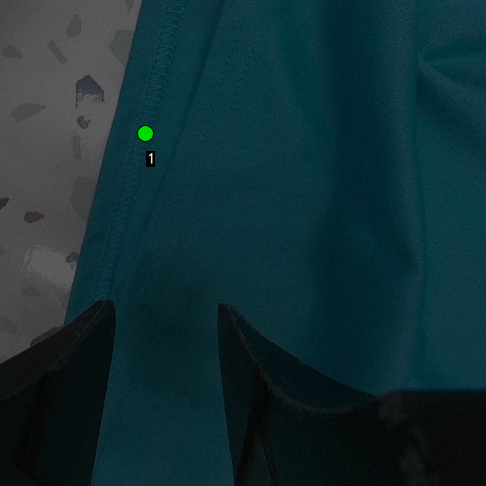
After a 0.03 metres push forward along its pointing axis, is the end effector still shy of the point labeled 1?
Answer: yes
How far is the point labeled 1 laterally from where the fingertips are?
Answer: left by 0.009 metres
